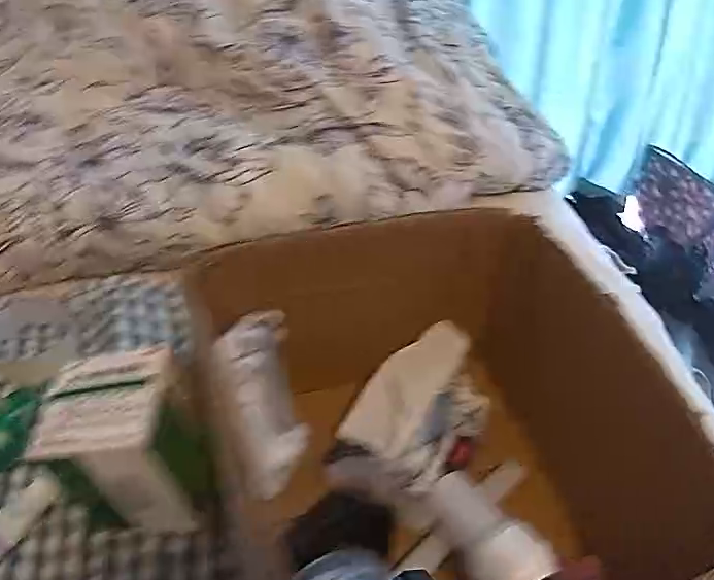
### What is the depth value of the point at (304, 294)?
approximately 405 millimeters

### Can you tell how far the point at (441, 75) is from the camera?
approximately 661 millimeters

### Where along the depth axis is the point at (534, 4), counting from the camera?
approximately 1416 millimeters

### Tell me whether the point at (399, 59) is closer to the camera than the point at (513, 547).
no

